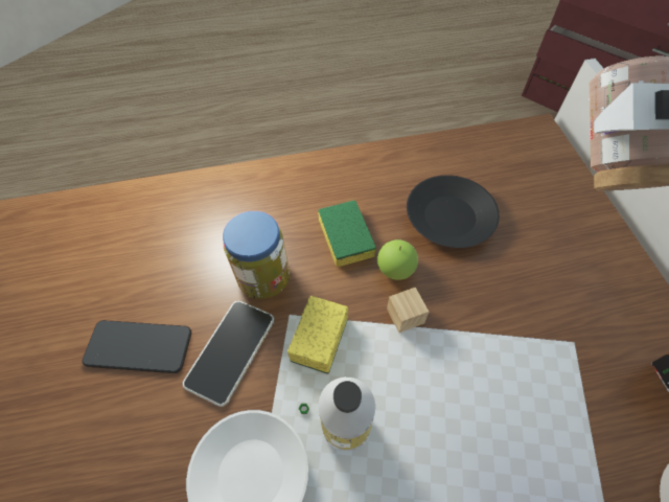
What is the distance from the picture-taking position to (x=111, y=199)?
2.622 feet

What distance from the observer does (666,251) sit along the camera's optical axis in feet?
2.36

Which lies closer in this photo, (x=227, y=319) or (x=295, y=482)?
(x=295, y=482)

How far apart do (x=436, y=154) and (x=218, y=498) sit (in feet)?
2.17

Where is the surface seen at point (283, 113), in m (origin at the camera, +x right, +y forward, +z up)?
(-0.232, 2.044, 0.629)

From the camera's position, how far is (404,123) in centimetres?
199.6

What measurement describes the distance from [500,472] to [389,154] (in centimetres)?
55.5

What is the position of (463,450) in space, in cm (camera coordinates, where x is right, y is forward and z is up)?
(16.4, 56.8, -25.3)

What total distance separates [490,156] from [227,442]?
2.177ft

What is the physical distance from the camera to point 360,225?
0.73 metres

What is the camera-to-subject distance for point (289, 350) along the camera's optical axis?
602 mm

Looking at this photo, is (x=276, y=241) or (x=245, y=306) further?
(x=245, y=306)

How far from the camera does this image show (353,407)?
0.46 meters

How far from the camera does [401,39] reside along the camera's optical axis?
7.686 feet

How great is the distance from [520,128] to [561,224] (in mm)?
236

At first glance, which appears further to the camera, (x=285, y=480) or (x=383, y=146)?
(x=383, y=146)

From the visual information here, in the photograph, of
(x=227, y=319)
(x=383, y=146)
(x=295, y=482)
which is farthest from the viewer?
(x=383, y=146)

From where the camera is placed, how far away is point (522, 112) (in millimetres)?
2026

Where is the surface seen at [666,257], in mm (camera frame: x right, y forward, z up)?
(537, 723, -11)

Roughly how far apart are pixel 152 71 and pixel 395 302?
210.9 cm

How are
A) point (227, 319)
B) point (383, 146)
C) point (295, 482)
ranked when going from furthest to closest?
1. point (383, 146)
2. point (227, 319)
3. point (295, 482)

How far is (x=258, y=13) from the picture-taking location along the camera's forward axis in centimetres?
249.5

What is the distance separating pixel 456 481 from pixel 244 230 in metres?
0.42
